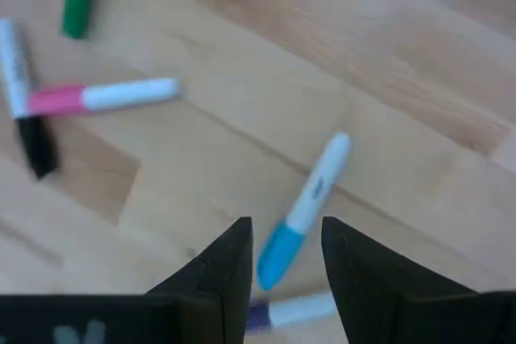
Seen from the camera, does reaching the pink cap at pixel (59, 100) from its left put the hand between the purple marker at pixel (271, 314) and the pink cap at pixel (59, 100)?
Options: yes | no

no

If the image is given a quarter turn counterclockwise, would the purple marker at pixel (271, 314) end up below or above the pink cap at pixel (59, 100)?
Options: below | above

above

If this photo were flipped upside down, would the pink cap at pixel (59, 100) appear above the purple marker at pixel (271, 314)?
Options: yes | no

no

